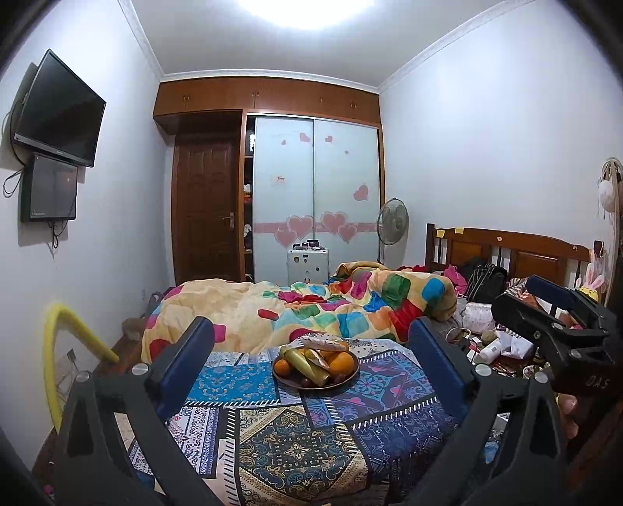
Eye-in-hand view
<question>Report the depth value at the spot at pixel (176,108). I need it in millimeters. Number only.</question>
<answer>1837</answer>
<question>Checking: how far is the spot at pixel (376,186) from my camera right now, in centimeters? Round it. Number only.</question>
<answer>250</answer>
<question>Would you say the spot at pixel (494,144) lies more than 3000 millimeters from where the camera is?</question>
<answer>No.</answer>
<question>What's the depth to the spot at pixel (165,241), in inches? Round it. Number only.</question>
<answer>100</answer>
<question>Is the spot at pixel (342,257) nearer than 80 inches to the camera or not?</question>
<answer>No.</answer>
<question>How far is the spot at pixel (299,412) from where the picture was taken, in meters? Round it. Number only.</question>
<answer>0.35</answer>
